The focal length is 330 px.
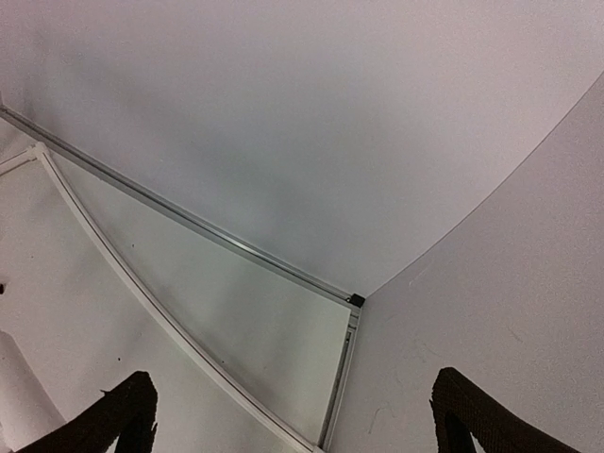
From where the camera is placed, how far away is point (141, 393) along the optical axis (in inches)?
3.33

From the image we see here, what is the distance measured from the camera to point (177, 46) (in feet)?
1.458

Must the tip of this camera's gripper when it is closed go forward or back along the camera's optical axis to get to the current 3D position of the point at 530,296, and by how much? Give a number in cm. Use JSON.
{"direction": "forward", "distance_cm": 19.9}

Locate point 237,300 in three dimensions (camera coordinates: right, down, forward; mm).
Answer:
(-112, 141, 610)

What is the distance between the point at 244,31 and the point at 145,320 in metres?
0.494

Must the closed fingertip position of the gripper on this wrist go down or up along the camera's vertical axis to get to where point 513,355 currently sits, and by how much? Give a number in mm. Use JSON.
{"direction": "down", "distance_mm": 86}

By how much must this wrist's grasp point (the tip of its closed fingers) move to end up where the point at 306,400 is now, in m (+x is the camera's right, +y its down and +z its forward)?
(0.018, 0.265, 0.444)

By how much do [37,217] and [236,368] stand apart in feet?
1.640

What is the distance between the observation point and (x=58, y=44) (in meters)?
0.480

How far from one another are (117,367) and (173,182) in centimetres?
39.1

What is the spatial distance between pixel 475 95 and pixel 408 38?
12.1 cm

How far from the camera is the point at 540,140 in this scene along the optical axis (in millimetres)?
374

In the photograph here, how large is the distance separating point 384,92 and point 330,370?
1.659 ft

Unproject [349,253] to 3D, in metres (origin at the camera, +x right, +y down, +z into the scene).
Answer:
(0.110, 0.053, 0.651)

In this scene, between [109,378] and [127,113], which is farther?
[127,113]

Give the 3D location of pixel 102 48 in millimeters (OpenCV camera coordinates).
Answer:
(-361, -334, 471)

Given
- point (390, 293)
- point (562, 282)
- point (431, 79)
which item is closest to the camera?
point (562, 282)

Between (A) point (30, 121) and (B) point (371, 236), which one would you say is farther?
(A) point (30, 121)

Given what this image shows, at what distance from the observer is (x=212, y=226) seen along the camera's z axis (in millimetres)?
700

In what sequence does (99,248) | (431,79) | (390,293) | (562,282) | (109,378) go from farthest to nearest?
(390,293) → (99,248) → (109,378) → (431,79) → (562,282)

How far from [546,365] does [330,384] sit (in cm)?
42.4

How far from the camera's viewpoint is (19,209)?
50.7 cm

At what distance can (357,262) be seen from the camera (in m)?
0.663

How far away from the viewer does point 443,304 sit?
17.99 inches

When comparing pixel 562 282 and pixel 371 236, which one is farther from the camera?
pixel 371 236

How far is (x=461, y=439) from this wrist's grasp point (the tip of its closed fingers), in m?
0.053

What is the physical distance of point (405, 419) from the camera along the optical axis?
384 millimetres
